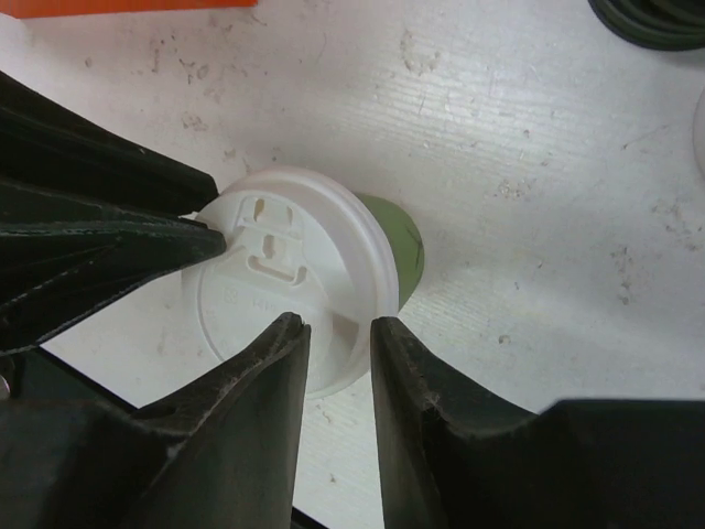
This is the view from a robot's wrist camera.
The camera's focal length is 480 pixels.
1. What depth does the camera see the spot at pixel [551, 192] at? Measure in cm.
24.4 centimeters
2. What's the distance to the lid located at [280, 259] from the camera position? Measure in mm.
166 millimeters
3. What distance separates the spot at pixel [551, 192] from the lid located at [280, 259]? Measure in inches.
6.0 inches
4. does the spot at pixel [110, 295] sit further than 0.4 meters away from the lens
no
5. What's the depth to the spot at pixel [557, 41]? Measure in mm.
232 millimeters
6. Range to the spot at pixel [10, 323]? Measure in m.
0.150 meters
